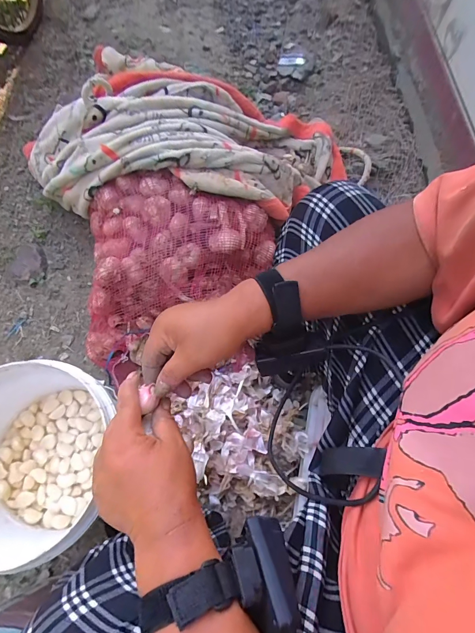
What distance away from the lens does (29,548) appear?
0.49m

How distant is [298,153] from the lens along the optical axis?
2.888 feet

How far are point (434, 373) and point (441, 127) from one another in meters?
0.84

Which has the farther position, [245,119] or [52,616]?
[245,119]

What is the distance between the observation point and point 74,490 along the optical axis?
1.880ft

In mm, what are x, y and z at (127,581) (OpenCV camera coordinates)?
(-87, 211, 270)

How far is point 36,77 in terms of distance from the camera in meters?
1.03

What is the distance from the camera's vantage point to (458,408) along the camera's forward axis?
19.4 centimetres

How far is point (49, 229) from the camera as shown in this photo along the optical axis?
2.767 feet

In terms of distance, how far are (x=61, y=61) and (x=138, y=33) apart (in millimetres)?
247

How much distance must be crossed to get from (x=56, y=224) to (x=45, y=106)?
40.1cm

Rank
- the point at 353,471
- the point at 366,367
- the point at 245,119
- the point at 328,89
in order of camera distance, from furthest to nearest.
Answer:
the point at 328,89 > the point at 245,119 > the point at 366,367 > the point at 353,471

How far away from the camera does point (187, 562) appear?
231mm

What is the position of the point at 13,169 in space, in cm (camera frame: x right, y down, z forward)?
(-60.1, -39.4, 91.1)

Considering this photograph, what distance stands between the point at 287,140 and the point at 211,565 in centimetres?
90.0

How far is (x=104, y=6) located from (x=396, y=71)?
916 mm

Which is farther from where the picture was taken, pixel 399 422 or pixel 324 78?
pixel 324 78

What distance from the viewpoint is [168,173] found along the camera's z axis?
66.6cm

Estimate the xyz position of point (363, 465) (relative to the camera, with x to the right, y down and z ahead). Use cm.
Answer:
(10.7, 12.7, 28.9)

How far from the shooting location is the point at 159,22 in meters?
1.04

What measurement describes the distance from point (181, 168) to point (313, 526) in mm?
615

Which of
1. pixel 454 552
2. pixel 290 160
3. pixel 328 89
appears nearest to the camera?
pixel 454 552
